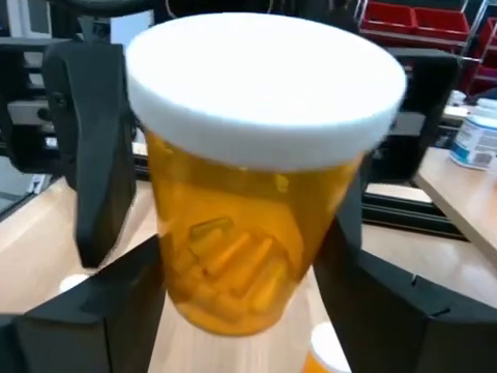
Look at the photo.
In the gripper's camera frame, the direction toward the white cap seen at column 264, row 89 is up.
In camera coordinates, the white cap seen at column 264, row 89 has a depth of 5.6cm.
